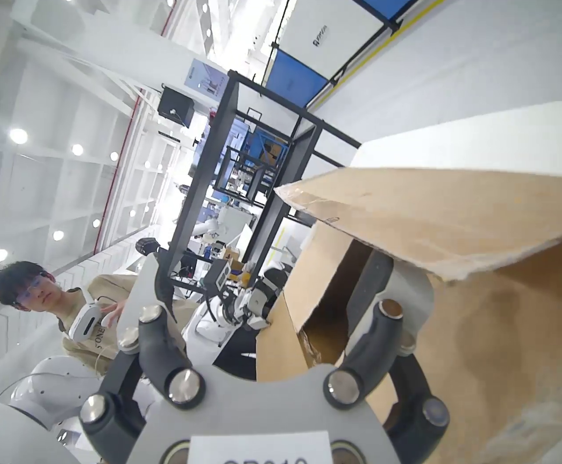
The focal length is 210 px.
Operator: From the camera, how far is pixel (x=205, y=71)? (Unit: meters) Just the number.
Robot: 3.132
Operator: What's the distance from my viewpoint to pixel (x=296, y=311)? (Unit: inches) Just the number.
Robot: 12.4
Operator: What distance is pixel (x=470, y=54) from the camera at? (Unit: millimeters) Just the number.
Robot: 1178
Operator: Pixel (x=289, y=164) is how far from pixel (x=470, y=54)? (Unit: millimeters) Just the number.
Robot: 1357
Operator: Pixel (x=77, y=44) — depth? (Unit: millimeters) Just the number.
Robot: 2814
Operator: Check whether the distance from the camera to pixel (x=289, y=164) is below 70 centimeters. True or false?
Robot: false
